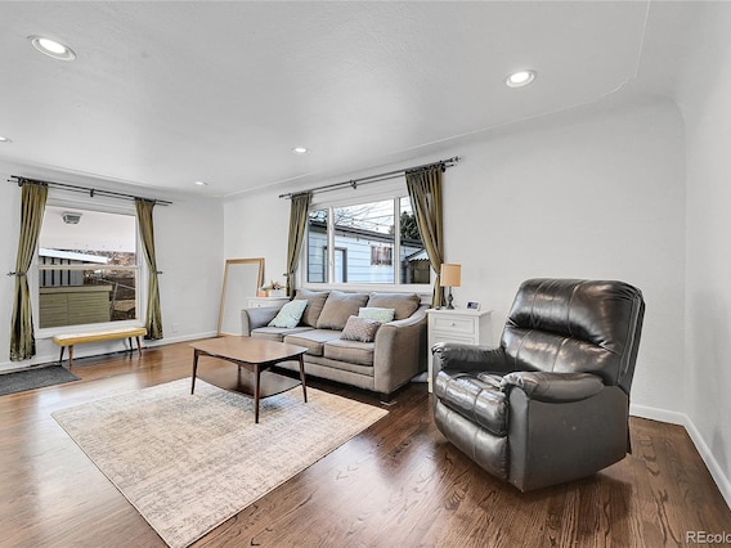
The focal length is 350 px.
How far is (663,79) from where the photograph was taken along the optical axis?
8.01 feet

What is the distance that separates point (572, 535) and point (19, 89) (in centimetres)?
429

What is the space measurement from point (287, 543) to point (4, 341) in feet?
15.5

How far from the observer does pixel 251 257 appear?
19.8 ft

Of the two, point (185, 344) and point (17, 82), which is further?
point (185, 344)

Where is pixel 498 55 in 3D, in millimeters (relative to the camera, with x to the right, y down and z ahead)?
(816, -1341, 2179)

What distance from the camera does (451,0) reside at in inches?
68.0

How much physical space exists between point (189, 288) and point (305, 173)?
3082 mm

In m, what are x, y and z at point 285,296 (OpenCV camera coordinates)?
(-1.23, 0.34, 5.33)

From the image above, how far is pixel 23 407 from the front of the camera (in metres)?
2.98

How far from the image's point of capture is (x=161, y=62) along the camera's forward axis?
219cm

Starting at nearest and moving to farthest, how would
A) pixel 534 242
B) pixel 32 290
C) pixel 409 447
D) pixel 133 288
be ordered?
1. pixel 409 447
2. pixel 534 242
3. pixel 32 290
4. pixel 133 288

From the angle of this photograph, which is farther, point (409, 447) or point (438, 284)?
point (438, 284)

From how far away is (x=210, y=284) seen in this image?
20.8 feet

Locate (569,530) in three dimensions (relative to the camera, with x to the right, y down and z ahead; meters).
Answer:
(0.92, 1.16, 1.61)

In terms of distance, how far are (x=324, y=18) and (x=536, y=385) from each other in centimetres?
216

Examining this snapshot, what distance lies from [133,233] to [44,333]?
182 cm

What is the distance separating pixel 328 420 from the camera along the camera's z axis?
276 centimetres

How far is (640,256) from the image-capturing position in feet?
9.34

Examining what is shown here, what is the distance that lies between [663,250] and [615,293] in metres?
1.13

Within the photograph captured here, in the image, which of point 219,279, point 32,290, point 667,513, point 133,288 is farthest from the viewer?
point 219,279

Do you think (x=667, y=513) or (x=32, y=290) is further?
(x=32, y=290)

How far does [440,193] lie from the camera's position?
12.7ft
